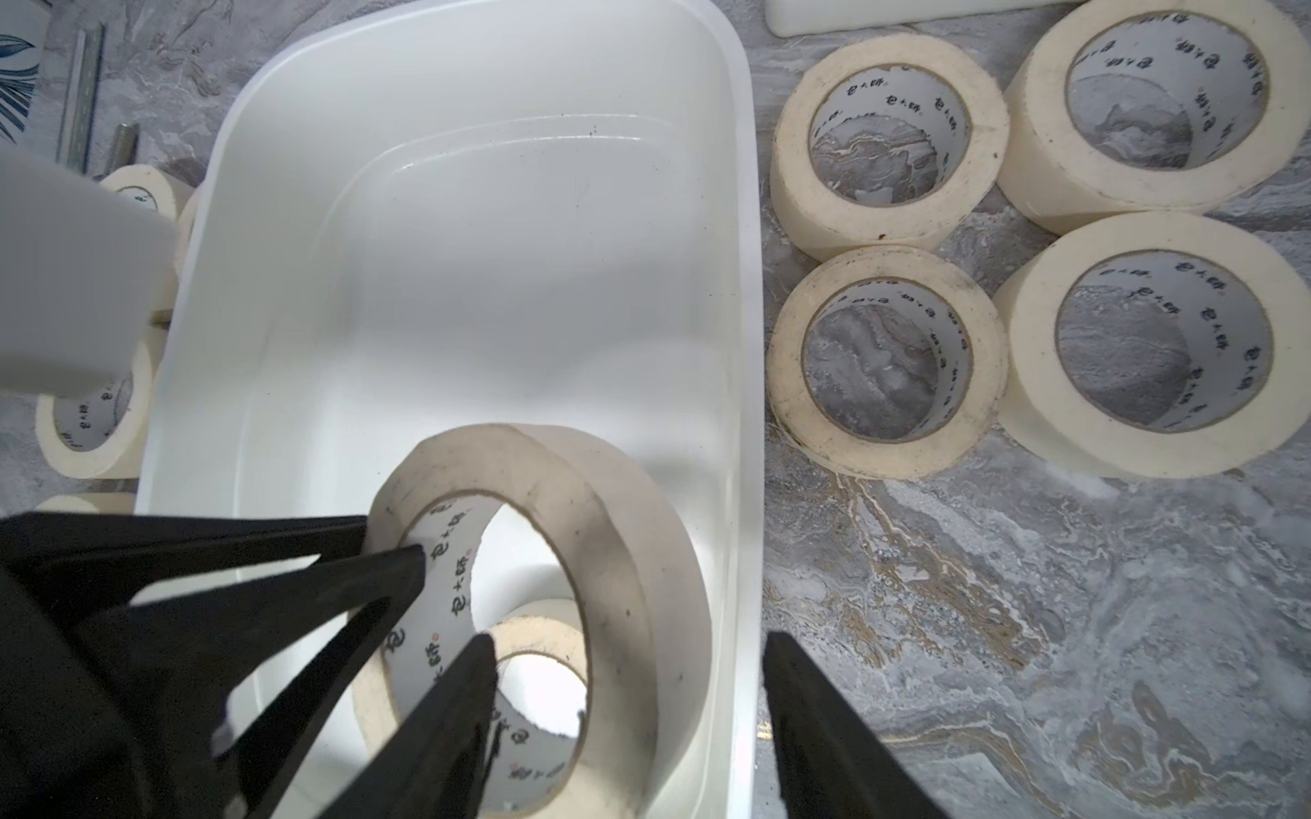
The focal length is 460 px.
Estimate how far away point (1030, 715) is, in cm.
23.1
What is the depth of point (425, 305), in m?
0.34
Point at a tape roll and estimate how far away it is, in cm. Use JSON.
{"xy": [908, 78], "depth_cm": 26.3}
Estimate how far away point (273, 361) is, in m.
0.34
